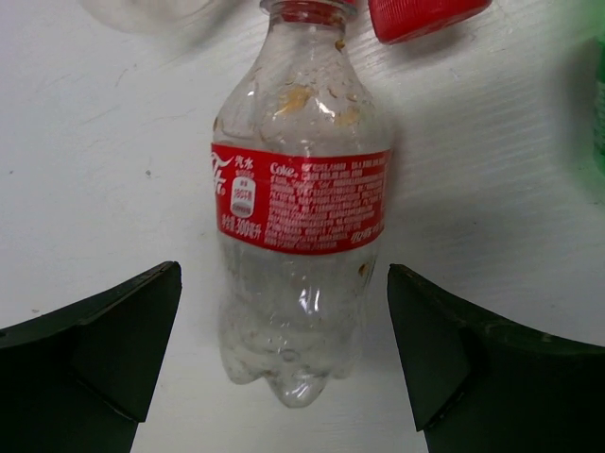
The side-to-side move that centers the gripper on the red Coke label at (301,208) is 0.007 meters to the right.
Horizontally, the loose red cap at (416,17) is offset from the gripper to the right.
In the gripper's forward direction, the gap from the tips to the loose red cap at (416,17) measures 0.030 meters.
